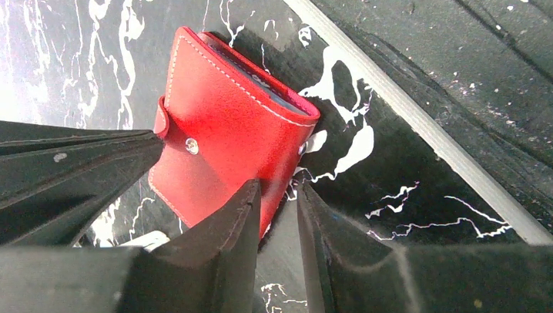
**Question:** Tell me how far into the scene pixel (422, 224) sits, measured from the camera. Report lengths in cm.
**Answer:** That's 11.9 cm.

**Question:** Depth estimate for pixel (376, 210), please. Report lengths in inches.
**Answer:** 5.1 in or so.

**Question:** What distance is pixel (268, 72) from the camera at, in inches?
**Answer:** The camera is 5.6 in from pixel (268, 72).

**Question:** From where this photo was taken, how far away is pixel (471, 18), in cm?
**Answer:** The camera is 9.9 cm from pixel (471, 18).

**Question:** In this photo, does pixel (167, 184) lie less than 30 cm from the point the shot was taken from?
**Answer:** yes

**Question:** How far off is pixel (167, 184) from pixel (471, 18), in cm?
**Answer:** The distance is about 16.6 cm.

